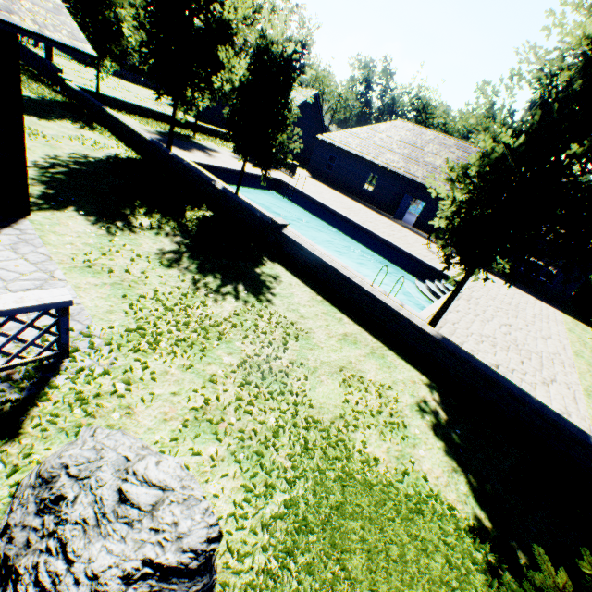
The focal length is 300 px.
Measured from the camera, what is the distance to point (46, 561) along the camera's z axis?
2.18m

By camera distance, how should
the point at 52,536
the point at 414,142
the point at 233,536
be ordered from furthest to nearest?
the point at 414,142 > the point at 233,536 > the point at 52,536

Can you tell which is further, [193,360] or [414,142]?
[414,142]

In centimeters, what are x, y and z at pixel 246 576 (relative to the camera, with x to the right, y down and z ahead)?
(-48, 273, 288)

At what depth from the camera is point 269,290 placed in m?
7.66

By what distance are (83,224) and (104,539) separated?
6.98 m

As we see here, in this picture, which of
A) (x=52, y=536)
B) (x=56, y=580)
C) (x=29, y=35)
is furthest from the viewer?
(x=29, y=35)

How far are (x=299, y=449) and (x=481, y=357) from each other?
24.0 ft

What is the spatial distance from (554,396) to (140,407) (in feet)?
35.1

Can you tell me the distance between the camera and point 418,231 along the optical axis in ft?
83.1

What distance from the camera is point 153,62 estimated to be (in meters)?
13.1

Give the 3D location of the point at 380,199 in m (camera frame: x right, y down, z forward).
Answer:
(7.88, -9.00, 27.56)

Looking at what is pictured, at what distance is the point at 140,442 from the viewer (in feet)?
10.3

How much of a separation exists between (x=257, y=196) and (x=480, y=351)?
17556 mm

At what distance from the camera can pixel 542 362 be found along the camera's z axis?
412 inches

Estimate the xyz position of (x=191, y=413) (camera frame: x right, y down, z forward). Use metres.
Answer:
(-1.44, 1.61, 4.08)

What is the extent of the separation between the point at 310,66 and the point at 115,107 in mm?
18992

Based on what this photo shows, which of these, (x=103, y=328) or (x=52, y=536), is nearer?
(x=52, y=536)

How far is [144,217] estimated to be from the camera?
848 cm

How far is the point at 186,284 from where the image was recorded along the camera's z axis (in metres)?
6.56

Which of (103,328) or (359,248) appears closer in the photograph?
(103,328)

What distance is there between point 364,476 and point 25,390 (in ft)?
14.7

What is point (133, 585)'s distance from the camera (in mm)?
2133
